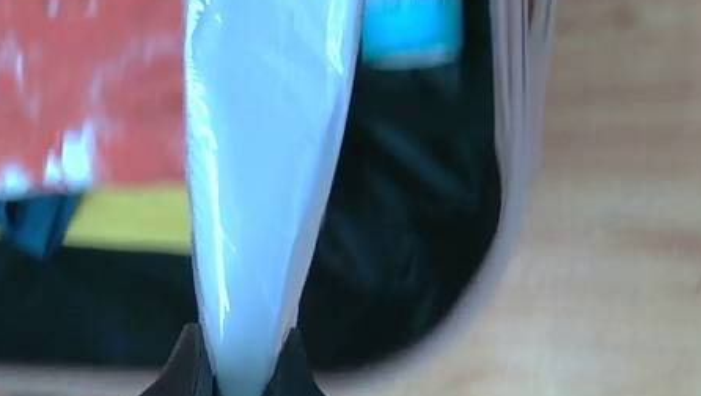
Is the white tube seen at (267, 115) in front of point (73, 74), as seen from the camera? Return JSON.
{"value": true}
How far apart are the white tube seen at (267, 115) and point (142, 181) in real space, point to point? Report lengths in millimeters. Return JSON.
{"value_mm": 181}
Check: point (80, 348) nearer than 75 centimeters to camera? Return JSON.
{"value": true}
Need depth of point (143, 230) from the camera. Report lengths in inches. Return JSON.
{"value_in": 13.2}
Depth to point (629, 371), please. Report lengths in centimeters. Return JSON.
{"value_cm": 35.9}
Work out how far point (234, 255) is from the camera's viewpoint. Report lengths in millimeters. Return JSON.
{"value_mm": 114}
